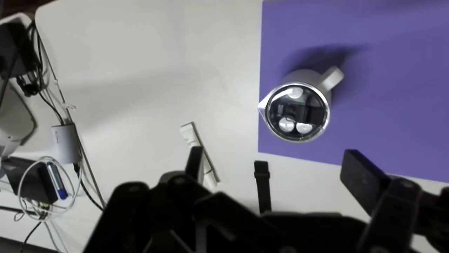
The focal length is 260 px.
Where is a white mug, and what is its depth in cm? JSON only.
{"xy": [295, 106], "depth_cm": 34.1}
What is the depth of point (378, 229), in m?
0.078
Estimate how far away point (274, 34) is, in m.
0.406
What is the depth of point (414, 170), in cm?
39.9
